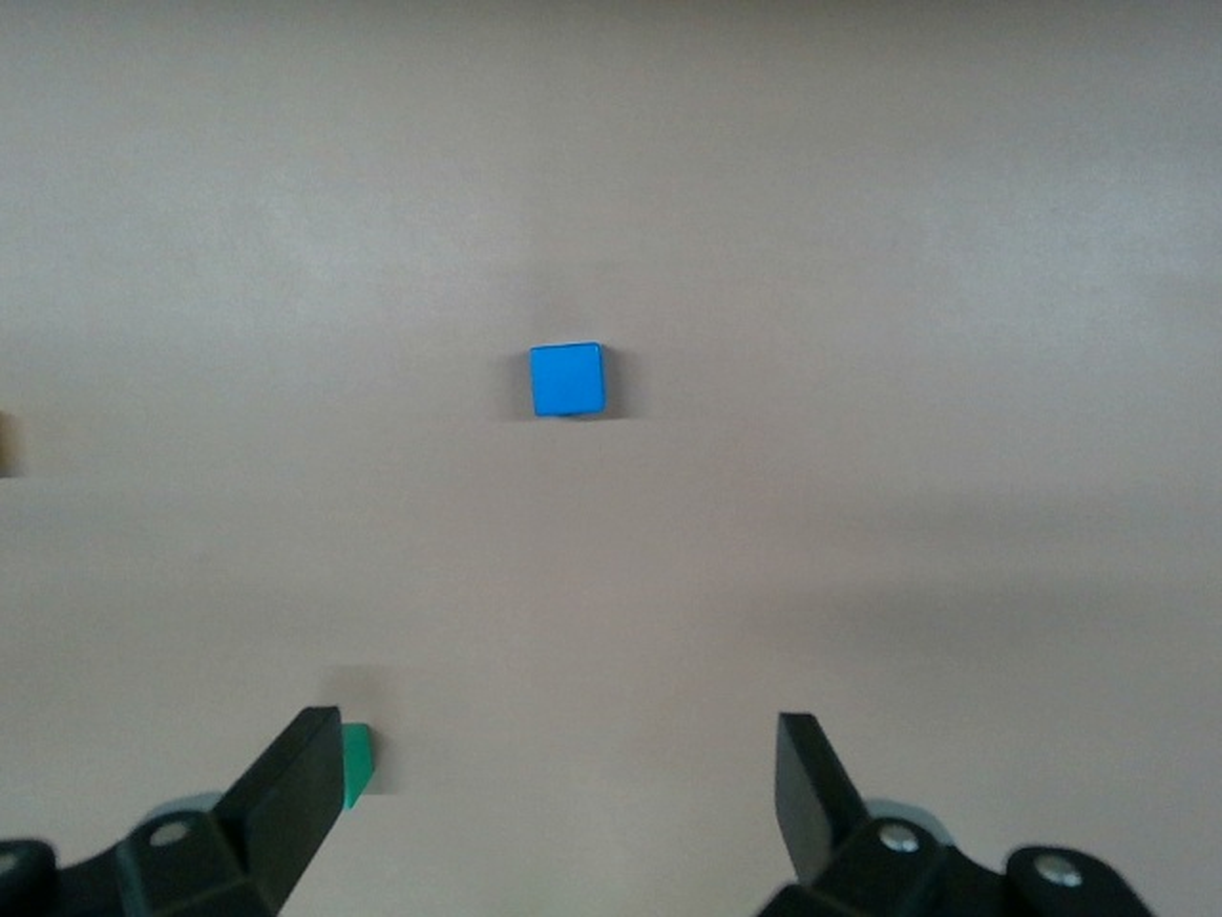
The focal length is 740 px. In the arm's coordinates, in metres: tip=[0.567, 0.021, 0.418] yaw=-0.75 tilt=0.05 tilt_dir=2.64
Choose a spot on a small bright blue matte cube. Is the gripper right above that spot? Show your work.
Small bright blue matte cube: pixel (566, 371)
Going straight down, the gripper lands at: (623, 468)
Error right in the picture ≈ -0.038 m
Error up in the picture ≈ 0.077 m
Picture right, in the arm's axes = (cos(yaw), sin(yaw)) = (cos(-0.75), sin(-0.75)) = (0.732, -0.682)
Picture up, in the arm's axes = (-sin(yaw), cos(yaw)) = (0.682, 0.732)
Move = error right * picture right + error up * picture up = -0.038 * (0.732, -0.682) + 0.077 * (0.682, 0.732) = (0.025, 0.082) m
Target = tip + move = (0.567, 0.021) + (0.025, 0.082) = (0.592, 0.103) m
Distance to move = sqrt(0.025^2 + 0.082^2) = 0.086 m
Lined up (within 0.02 m)? 0.086 >= 0.02, so no
